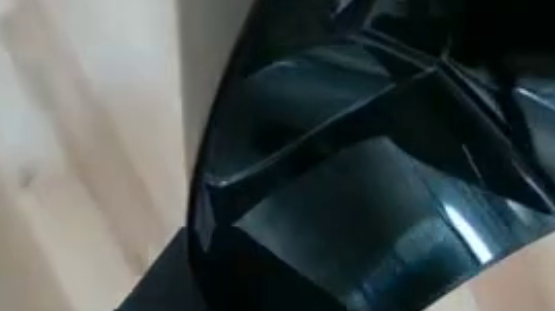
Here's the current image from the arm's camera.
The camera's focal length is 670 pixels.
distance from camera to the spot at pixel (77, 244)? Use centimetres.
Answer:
31.1 centimetres
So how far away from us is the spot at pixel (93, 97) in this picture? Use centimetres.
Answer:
30.4 centimetres
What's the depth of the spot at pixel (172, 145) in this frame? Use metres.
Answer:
0.312 metres
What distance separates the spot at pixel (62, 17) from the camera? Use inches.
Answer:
11.7 inches
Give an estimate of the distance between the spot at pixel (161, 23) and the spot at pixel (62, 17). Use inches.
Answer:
1.8 inches
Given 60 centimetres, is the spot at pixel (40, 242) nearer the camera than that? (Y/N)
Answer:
Y
